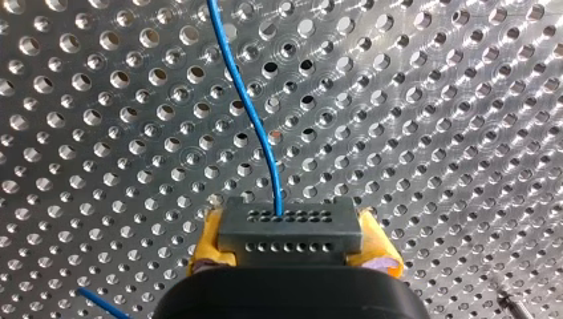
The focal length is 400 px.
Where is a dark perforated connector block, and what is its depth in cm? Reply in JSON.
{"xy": [311, 235], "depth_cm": 11.0}
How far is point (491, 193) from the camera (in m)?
0.267
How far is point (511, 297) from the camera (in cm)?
31.7
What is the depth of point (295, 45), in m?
0.211
